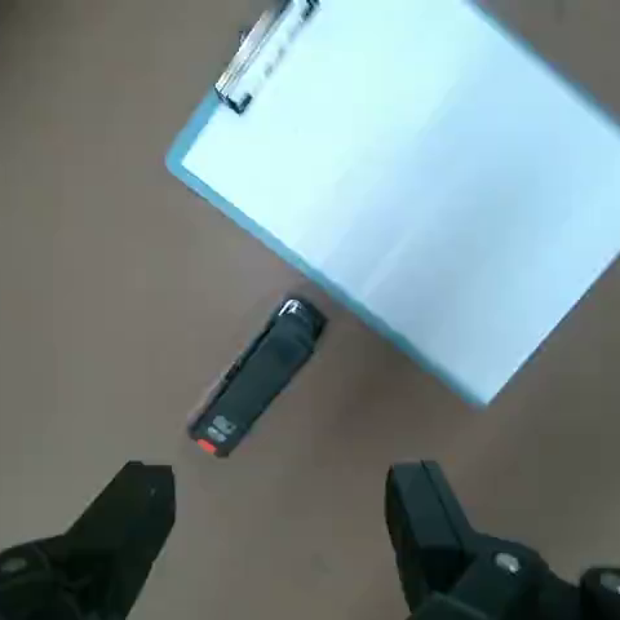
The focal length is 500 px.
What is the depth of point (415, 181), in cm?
36.3
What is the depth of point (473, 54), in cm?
34.8
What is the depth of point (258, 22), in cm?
34.7
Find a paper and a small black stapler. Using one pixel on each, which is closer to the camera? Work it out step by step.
Paper: pixel (426, 181), depth ~ 36.3 cm
Small black stapler: pixel (260, 379), depth ~ 32.2 cm
Depths: 32.2 < 36.3
Closer to the camera: small black stapler
